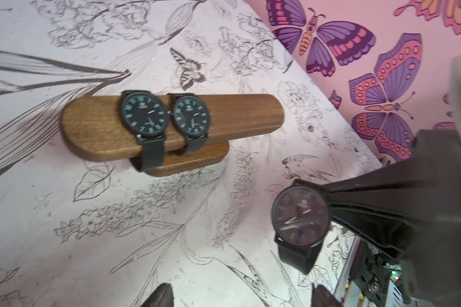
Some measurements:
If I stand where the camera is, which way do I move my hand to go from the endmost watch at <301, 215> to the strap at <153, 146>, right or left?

left

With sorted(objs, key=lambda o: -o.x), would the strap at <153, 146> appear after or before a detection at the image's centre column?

after

